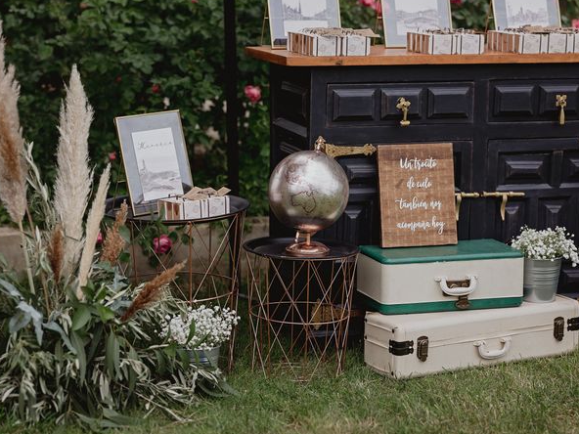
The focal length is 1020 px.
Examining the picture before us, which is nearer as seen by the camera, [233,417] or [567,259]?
[233,417]

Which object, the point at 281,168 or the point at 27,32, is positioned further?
the point at 27,32

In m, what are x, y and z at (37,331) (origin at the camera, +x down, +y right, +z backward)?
(0.36, -0.80, -3.21)

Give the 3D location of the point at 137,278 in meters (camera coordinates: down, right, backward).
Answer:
(0.24, -0.59, -3.92)

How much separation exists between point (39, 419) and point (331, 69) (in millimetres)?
1660

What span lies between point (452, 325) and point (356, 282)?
0.46 meters

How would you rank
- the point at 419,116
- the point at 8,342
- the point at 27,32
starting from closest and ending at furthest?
the point at 8,342, the point at 419,116, the point at 27,32

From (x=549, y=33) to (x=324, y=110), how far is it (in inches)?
39.3

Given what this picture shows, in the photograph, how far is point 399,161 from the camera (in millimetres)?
4007

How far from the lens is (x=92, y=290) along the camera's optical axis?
3.31 metres

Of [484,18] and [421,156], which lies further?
[484,18]

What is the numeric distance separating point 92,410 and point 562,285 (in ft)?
6.88

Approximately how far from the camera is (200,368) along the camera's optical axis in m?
3.57

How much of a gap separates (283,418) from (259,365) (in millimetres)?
526

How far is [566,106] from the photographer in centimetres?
417

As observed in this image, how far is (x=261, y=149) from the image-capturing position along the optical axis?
5267 millimetres

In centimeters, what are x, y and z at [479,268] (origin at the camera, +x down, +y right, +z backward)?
(20, 74, -394)

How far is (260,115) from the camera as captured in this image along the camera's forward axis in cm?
527

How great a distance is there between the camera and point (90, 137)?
515cm

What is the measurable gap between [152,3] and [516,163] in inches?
81.3

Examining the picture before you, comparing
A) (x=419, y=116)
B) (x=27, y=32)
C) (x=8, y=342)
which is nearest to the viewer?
(x=8, y=342)

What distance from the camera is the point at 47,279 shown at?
3.47 metres

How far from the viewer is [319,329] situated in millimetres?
4076
